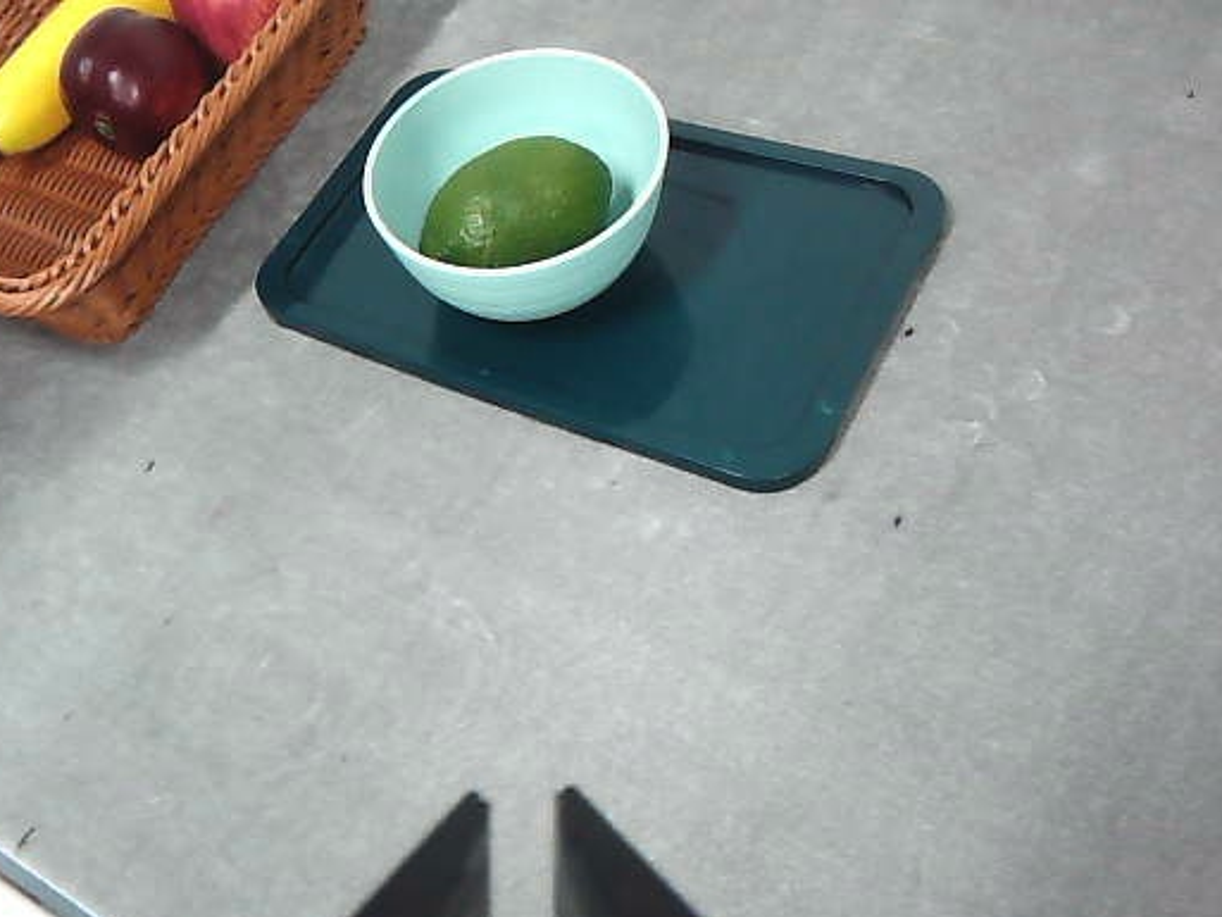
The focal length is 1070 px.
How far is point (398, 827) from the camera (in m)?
0.36
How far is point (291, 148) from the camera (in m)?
0.54
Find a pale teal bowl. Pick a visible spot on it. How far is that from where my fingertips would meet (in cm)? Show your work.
Where the fingertips would meet: pixel (525, 826), depth ≈ 12.3 cm
Pale teal bowl: pixel (580, 96), depth ≈ 44.3 cm
Forward = object depth − fingertip depth = 44.3 − 12.3 = 32.0 cm
Right of the fingertips ≈ 2.5 cm
Down from the fingertips ≈ -22.4 cm
Distance = √(forward² + right² + down²) = √(32.0² + 2.5² + (-22.4)²) = 39.1 cm
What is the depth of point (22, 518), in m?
0.46
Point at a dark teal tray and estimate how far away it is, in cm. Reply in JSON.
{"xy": [722, 363], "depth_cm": 42.2}
